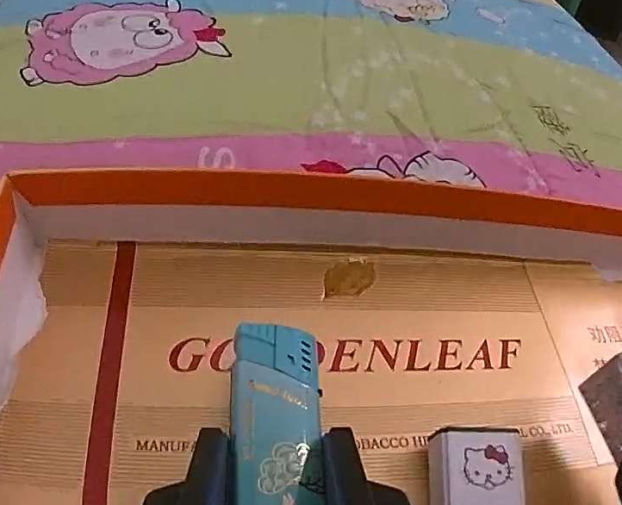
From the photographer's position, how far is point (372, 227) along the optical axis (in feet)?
0.580

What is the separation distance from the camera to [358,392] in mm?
148

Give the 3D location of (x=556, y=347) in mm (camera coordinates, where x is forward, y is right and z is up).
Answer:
(171, 87, -32)

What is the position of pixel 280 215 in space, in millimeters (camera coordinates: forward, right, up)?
(169, -10, 12)

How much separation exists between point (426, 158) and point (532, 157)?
0.066m

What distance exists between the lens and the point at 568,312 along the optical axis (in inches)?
7.21

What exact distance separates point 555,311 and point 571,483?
0.067 meters

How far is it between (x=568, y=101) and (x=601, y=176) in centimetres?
7.5

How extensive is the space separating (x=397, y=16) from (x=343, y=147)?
167 millimetres

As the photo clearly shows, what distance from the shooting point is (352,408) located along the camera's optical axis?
14.4 centimetres

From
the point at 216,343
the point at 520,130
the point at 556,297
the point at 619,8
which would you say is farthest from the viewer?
the point at 619,8

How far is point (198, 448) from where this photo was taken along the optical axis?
0.346 feet

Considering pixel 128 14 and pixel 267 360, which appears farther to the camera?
pixel 128 14

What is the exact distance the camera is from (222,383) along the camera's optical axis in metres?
0.143

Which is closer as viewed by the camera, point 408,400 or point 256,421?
point 256,421

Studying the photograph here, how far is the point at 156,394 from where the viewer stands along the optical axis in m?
0.137

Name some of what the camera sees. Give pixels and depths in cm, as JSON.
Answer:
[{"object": "cartoon-print bedsheet", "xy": [284, 49], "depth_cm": 27.8}, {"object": "orange-rimmed box", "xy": [370, 210], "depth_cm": 17.2}, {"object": "teal lighter", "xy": [275, 464], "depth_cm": 11.1}, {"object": "white Hello Kitty lighter", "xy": [482, 497], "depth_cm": 11.8}]

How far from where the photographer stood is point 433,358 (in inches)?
6.31
